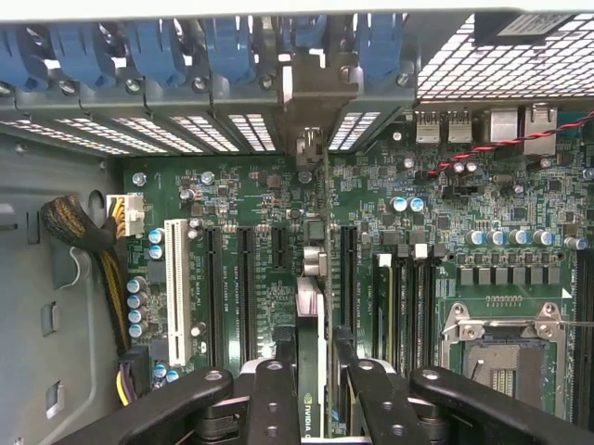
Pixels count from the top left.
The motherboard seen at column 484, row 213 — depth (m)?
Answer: 0.22 meters.
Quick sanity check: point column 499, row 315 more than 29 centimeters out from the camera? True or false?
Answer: False.
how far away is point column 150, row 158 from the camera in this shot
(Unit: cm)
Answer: 22 centimeters.
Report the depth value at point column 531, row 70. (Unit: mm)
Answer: 143 millimeters.
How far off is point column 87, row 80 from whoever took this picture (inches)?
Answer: 4 inches.
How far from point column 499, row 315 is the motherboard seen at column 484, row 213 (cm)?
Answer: 6 centimeters.
